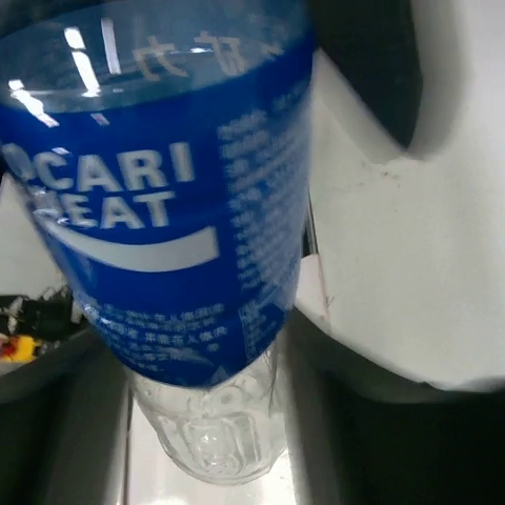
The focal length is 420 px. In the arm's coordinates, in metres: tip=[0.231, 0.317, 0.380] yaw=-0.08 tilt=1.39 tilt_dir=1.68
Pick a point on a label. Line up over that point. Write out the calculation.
Label: at (158, 210)
Where the gripper would land: (498, 388)
Offset right in the picture ≈ 0.059 m (as if seen from straight overhead; perspective puts the point's pixel left of the landing spot)
Offset up in the picture ≈ -0.011 m (as if seen from straight overhead; perspective puts the point's pixel above the landing spot)
Picture right, in the arm's axes = (cos(yaw), sin(yaw)) = (cos(-0.08), sin(-0.08)) = (0.997, -0.080)
Picture up, in the arm's axes = (-sin(yaw), cos(yaw)) = (0.080, 0.997)
Move = offset right × picture right + offset up × picture up = 0.059 × (0.997, -0.080) + (-0.011) × (0.080, 0.997) = (0.058, -0.016) m
Target = tip + move = (0.231, 0.317) + (0.058, -0.016) = (0.289, 0.301) m
Distance to move = √(0.058² + (-0.016)²) = 0.060 m
Lined up before moving (within 0.02 m)? 0.060 ≥ 0.02, so no
